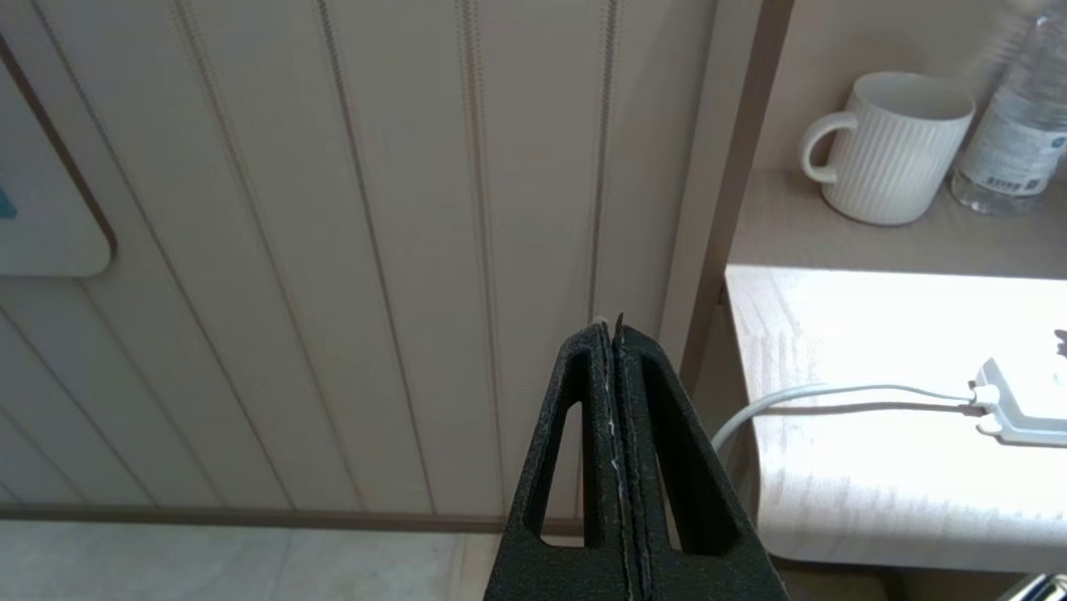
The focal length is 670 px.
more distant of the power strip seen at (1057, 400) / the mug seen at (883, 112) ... The mug.
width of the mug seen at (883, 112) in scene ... 108mm.
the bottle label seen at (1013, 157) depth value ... 576mm.
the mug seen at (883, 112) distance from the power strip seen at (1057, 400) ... 259mm.
